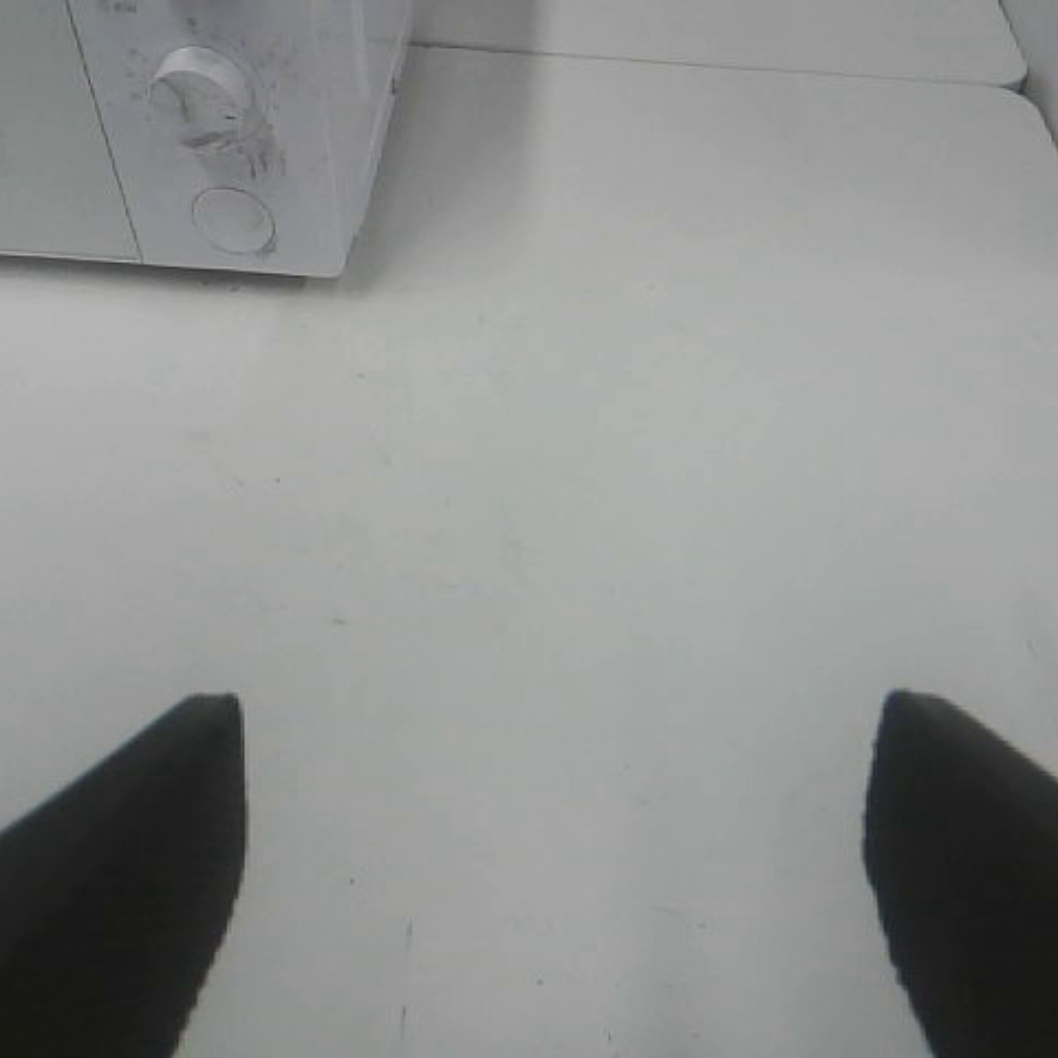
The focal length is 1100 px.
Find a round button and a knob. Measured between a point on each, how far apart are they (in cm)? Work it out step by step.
Round button: at (232, 219), depth ≈ 49.1 cm
Knob: at (201, 89), depth ≈ 42.4 cm
Difference across the image ≈ 3.4 cm
Depth difference = 49.1 - 42.4 = 6.7 cm
Straight-line distance = sqrt(difference across the image^2 + depth difference^2) = sqrt(3.4^2 + 6.7^2) = 7.5 cm
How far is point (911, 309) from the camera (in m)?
0.551
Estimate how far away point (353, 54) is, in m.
0.493
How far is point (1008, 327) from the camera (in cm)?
54.7
